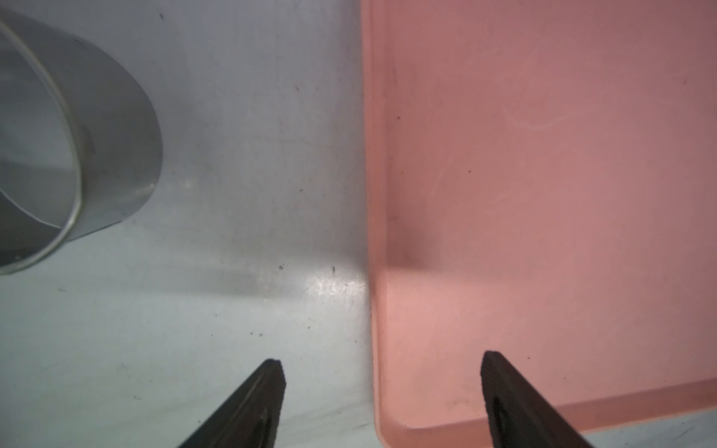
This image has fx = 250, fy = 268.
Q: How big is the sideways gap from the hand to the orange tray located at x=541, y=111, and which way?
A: 0.077 m right
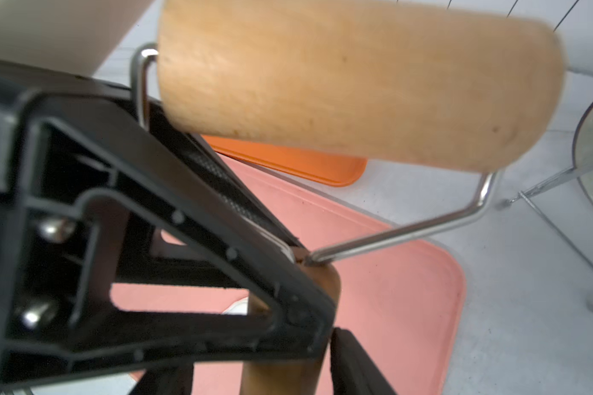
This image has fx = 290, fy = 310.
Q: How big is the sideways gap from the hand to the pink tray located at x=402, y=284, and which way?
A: 0.153 m right
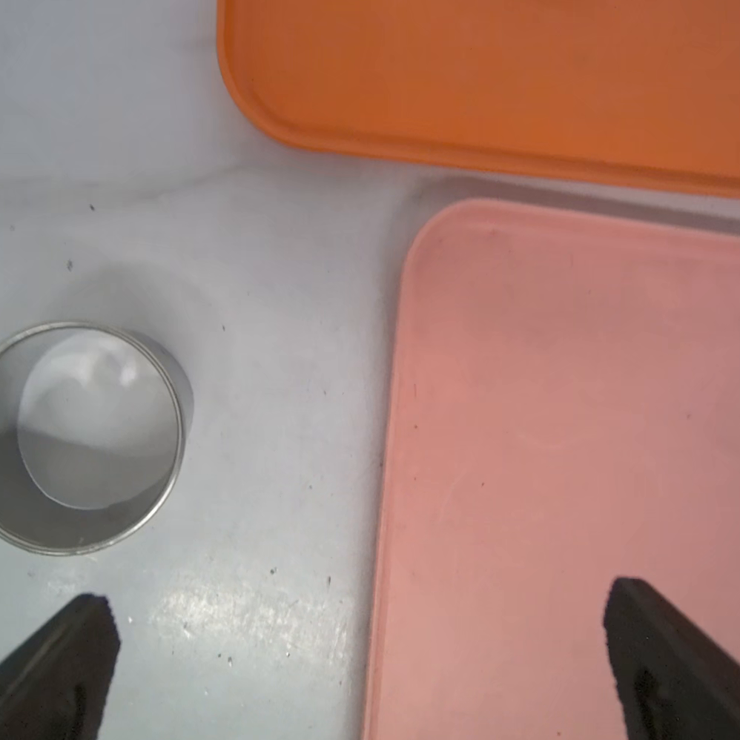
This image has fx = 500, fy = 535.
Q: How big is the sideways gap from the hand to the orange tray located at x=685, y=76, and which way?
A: 0.166 m right
